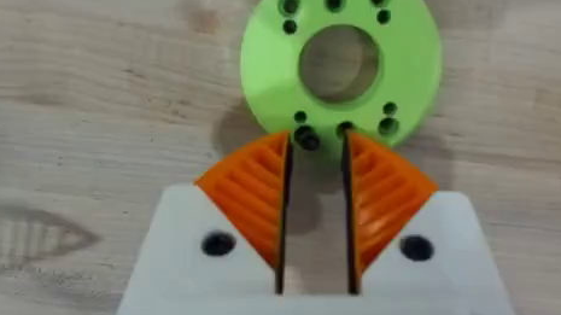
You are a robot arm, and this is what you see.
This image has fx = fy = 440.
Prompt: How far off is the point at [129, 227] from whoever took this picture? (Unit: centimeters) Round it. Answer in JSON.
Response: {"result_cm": 24}

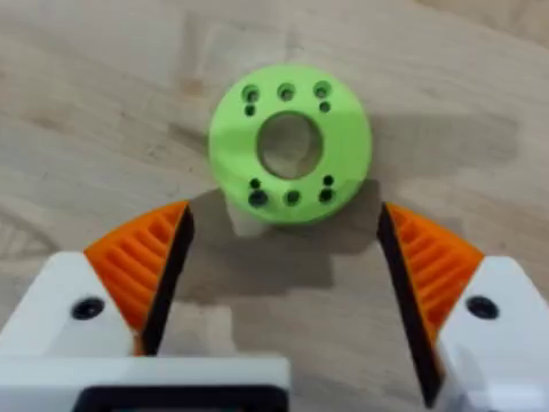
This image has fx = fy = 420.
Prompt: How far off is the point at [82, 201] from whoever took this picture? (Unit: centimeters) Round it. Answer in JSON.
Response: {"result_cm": 25}

